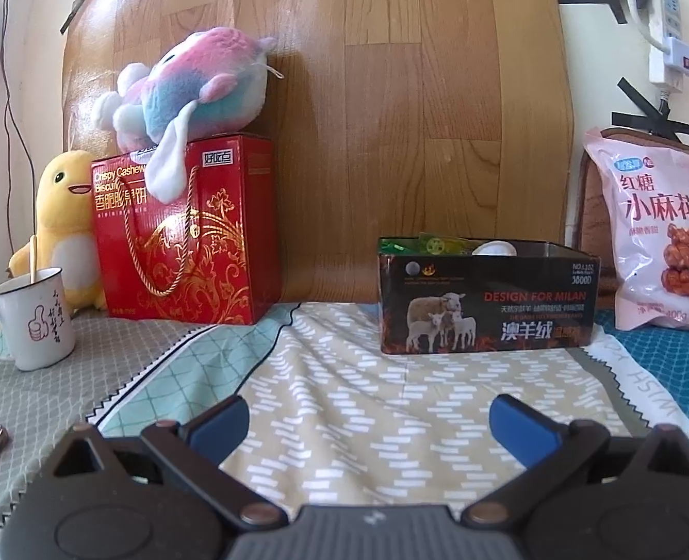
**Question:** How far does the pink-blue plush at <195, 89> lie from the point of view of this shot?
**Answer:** Maybe 12.0 inches.

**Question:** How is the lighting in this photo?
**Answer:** Bright and fairly even.

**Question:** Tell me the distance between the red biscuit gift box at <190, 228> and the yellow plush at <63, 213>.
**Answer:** approx 7.1 inches

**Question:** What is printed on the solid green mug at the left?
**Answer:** The mug is white, not green, and it has a red thumbs-up drawing and some writing on it.

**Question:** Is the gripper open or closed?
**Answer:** It is open.

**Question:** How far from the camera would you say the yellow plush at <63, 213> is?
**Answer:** Approximately 14.4 inches.

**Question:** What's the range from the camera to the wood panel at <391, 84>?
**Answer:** Maybe 15.7 inches.

